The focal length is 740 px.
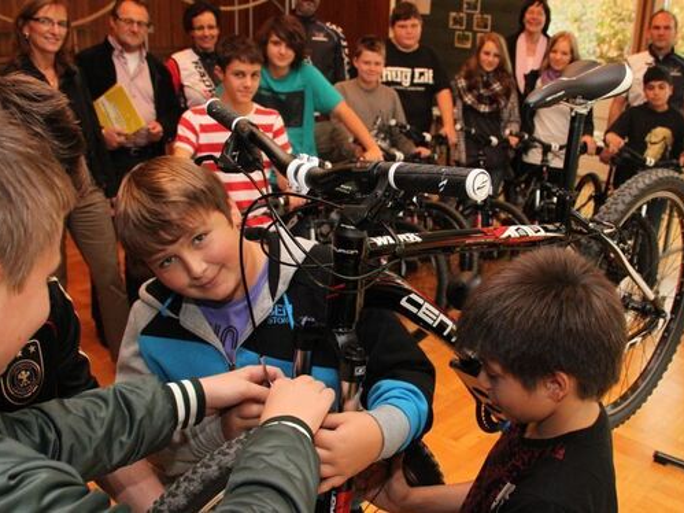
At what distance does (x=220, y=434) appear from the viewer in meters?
1.02

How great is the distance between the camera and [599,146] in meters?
3.99

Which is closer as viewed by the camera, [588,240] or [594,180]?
[588,240]

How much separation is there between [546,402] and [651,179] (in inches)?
45.9

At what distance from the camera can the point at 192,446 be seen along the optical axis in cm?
108

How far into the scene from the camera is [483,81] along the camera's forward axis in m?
4.08

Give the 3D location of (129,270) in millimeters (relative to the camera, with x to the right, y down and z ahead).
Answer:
(-709, 48, 2512)

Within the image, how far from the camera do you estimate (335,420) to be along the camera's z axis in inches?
34.5

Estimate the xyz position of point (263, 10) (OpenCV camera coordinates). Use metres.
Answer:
(-0.66, -2.09, 6.30)

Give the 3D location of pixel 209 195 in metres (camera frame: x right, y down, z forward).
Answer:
(-0.20, -0.09, 1.10)

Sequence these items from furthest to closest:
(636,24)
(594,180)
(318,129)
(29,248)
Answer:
(636,24) > (594,180) > (318,129) > (29,248)

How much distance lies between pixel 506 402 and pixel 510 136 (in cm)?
305

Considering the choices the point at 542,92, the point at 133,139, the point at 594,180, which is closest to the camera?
the point at 542,92

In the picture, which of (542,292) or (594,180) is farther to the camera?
(594,180)

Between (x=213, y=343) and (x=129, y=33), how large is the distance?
7.51ft

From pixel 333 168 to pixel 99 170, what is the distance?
79.6 inches

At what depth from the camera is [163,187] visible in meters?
1.07

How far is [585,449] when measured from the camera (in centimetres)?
102

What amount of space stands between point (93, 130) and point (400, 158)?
120 cm

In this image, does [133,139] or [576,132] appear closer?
[576,132]

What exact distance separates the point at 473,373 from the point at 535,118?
3.20 meters

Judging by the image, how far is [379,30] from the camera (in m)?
6.05

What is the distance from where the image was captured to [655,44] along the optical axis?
4004 millimetres
